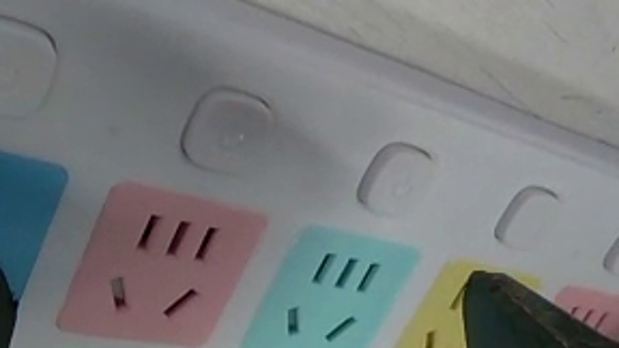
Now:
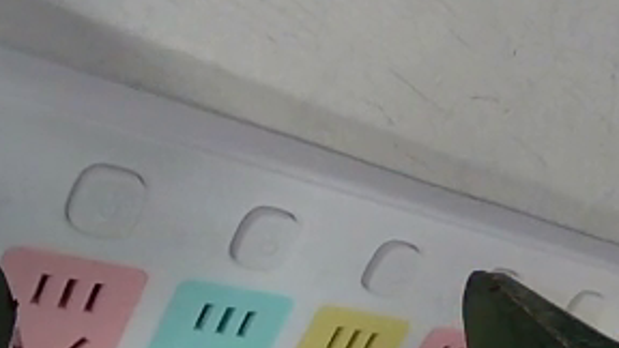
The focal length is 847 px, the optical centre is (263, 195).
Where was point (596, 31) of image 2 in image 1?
out of view
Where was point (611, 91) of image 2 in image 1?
out of view
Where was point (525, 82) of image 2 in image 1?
out of view
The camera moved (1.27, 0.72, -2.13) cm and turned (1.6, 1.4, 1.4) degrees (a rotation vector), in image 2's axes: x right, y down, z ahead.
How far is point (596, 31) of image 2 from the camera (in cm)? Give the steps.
Match in image 1: out of view, so can't triangulate
Depth by eye ≈ 25.9 cm
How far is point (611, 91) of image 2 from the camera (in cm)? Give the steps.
Match in image 1: out of view, so can't triangulate
Depth by eye ≈ 27.4 cm
